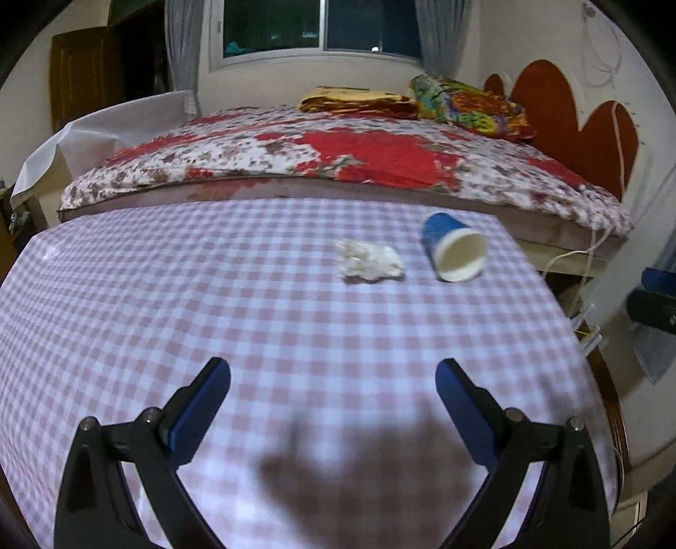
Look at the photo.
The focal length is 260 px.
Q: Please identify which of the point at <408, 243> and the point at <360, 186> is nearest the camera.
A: point at <408, 243>
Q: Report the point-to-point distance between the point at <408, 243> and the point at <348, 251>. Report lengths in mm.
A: 131
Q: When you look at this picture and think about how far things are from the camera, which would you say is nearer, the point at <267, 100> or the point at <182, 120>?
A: point at <182, 120>
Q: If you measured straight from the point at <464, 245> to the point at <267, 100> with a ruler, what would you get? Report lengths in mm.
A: 1947
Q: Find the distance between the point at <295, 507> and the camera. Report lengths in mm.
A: 130
